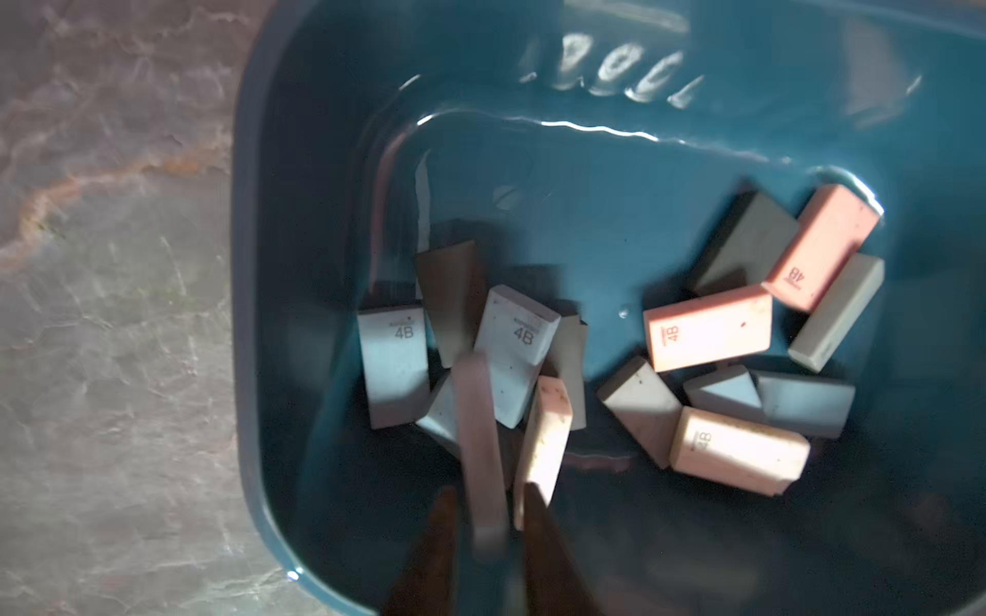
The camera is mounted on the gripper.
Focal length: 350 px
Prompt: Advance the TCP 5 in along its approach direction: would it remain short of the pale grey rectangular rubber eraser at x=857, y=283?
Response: no

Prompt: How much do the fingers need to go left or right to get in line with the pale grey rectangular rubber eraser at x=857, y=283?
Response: That's 14.8 cm to the right.

